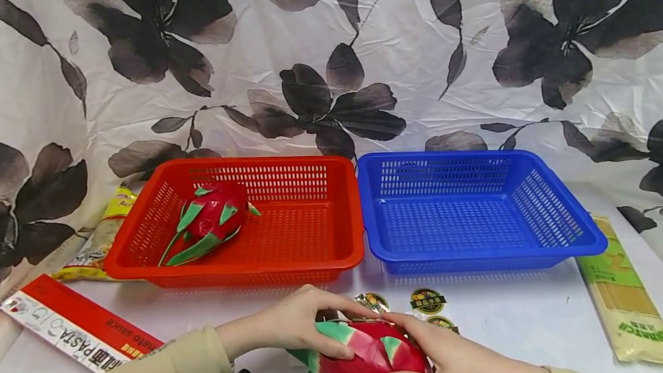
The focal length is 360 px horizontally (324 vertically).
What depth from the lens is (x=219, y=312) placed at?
0.549 metres

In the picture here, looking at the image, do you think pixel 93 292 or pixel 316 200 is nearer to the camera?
pixel 93 292

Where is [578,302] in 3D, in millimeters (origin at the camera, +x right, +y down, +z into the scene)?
(384, 200, 544)

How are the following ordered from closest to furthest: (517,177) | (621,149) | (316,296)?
(316,296) < (621,149) < (517,177)

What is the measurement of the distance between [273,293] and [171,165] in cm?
30.8

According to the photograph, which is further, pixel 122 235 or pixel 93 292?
pixel 93 292

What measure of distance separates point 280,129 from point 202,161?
16.2cm

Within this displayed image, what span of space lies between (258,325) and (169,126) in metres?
0.482

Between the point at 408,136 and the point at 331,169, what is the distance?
164 mm

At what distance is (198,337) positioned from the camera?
1.157ft

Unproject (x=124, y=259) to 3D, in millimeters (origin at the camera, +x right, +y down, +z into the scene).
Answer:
(-281, 110, 502)

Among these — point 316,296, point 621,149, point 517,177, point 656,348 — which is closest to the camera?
point 316,296

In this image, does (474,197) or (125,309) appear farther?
(474,197)

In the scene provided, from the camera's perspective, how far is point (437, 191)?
73.2 centimetres

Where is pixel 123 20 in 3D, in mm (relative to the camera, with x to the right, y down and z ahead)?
(-313, -278, 548)

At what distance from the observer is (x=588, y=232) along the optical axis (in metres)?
0.527

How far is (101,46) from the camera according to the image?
1.853 ft

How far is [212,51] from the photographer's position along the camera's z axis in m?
0.589

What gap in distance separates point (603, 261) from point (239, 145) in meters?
0.697

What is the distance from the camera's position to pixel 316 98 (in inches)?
25.49

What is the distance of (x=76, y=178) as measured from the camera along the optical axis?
0.593 meters

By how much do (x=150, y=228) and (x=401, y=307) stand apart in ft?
1.357

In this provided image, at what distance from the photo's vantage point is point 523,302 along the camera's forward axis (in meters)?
0.544
